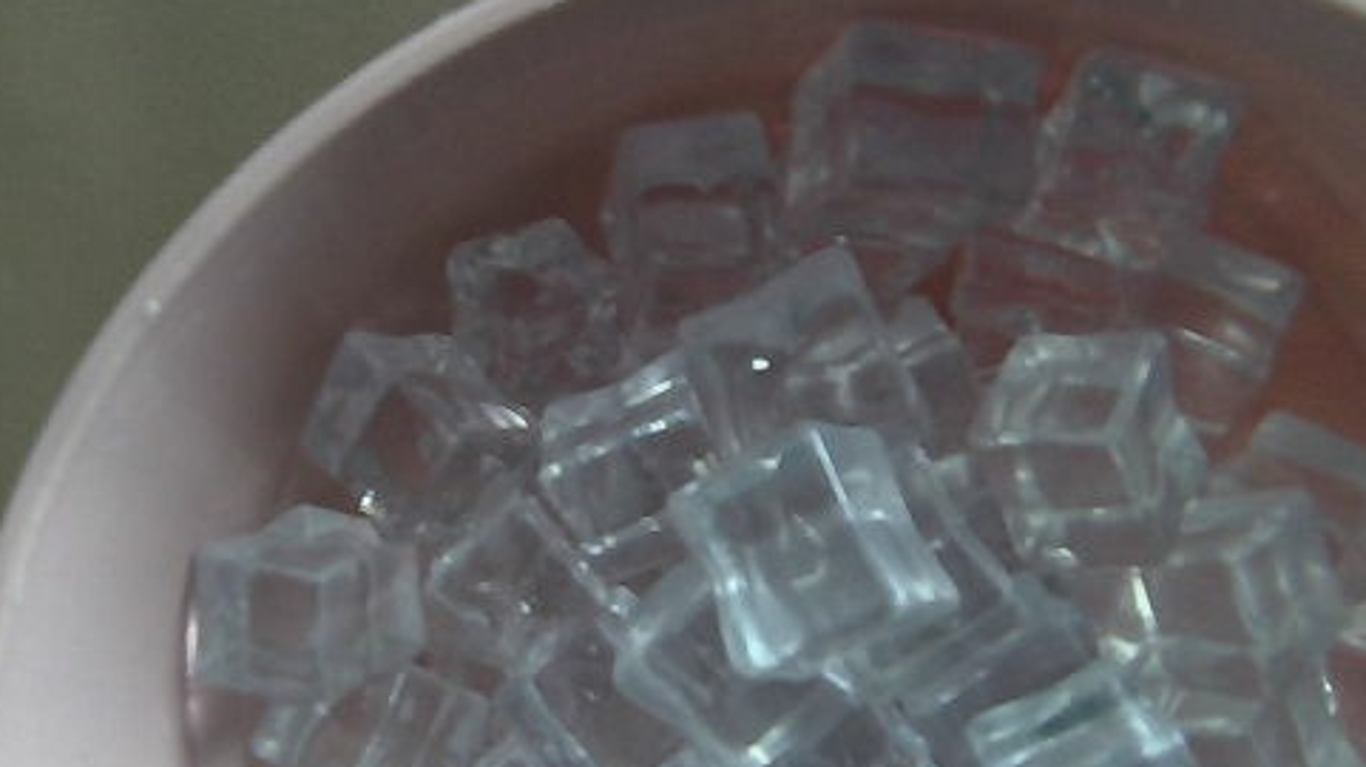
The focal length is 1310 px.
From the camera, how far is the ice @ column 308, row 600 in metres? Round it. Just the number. 0.18
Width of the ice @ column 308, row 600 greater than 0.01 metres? Yes
